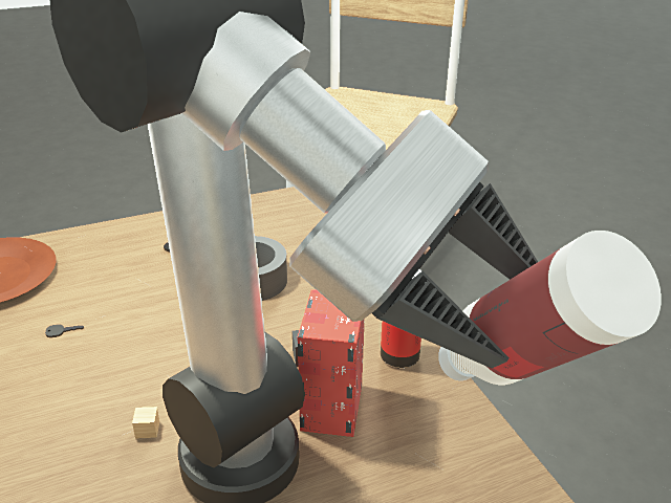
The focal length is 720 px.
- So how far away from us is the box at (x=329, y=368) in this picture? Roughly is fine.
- 0.79m
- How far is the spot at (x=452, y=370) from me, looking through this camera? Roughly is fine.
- 0.48m
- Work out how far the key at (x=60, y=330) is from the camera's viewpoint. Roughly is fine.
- 1.00m
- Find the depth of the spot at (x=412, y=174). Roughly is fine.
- 0.41m
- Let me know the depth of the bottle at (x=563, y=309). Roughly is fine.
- 0.35m
